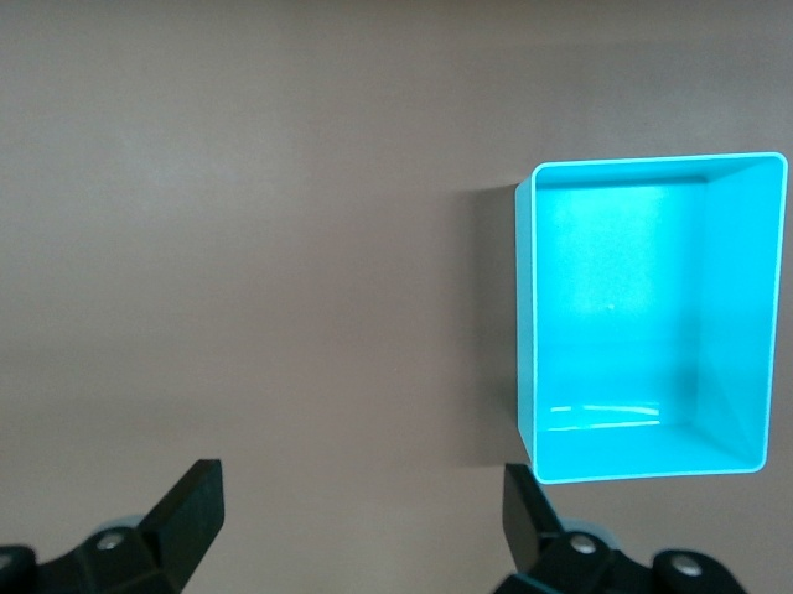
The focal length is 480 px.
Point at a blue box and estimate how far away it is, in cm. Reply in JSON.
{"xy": [648, 256], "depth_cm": 55.3}
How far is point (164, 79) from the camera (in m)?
0.519
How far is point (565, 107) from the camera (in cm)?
52.9
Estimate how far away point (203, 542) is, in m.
0.135
